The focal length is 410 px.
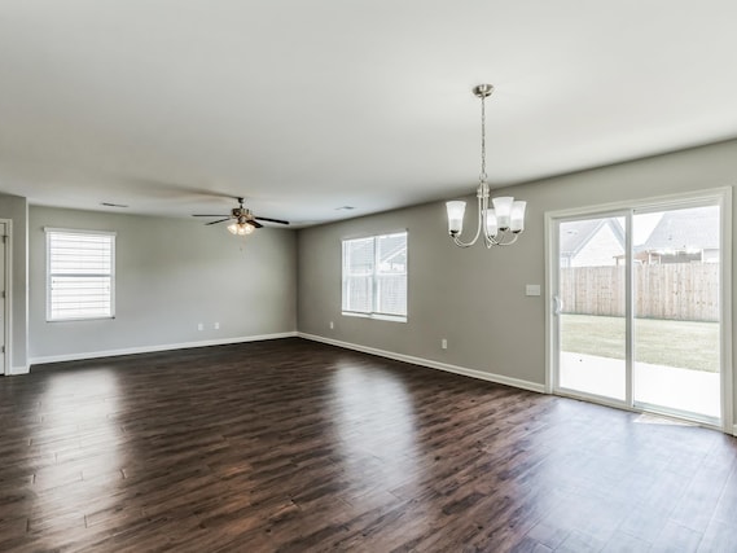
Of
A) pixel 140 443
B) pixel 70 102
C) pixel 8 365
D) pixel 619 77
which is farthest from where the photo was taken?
pixel 8 365

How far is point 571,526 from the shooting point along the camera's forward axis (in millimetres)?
2102

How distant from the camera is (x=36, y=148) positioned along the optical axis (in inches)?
142

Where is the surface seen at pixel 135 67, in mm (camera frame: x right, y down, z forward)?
(-1248, -1120, 2231)

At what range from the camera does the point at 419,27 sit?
1843 mm

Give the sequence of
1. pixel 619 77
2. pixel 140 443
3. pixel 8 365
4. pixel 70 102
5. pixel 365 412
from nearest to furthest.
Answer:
pixel 619 77 < pixel 70 102 < pixel 140 443 < pixel 365 412 < pixel 8 365

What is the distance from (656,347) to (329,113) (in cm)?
364

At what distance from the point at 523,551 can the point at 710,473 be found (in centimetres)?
167

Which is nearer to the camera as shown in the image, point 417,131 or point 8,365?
point 417,131

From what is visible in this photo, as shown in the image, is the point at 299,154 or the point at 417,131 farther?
the point at 299,154

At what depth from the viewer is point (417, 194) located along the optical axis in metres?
5.46

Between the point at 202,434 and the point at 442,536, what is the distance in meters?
2.29

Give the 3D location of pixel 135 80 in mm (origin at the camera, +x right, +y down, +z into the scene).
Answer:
(-1329, -1118, 2375)

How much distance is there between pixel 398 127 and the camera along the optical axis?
3075 millimetres

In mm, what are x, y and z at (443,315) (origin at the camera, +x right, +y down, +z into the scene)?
(1081, 556, 5761)

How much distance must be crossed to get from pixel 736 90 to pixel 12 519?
189 inches

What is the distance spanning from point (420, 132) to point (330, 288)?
526 centimetres

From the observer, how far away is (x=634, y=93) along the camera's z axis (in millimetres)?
2446

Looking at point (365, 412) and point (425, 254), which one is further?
point (425, 254)

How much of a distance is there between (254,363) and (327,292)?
2323mm

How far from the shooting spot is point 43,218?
6.43 m

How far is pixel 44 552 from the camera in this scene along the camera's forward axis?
6.51ft

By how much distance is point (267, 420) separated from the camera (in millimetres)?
3819
